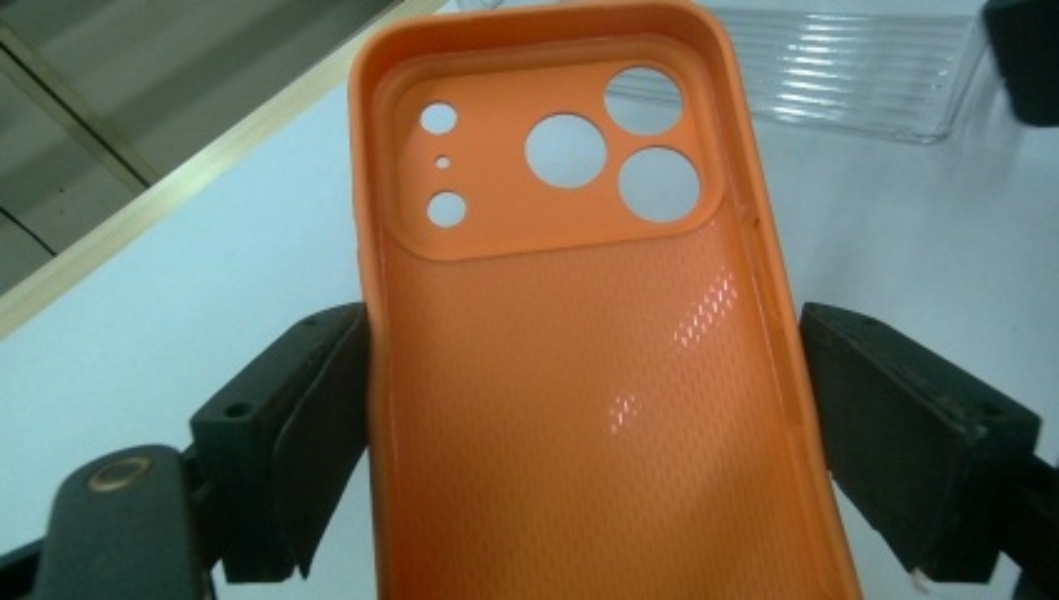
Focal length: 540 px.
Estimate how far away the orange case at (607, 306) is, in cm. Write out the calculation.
Actual size ≈ 6.7 cm
Opposite edges: (369, 321), (788, 295)
Apparent size = √((788 − 369)² + (321 − 295)²) = 420 px
Depth = focal length × actual size ÷ apparent size = 540 × 6.7 ÷ 420 = 8.6 cm
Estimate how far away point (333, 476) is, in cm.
7.6
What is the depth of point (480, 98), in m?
0.102
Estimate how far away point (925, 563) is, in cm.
6.1
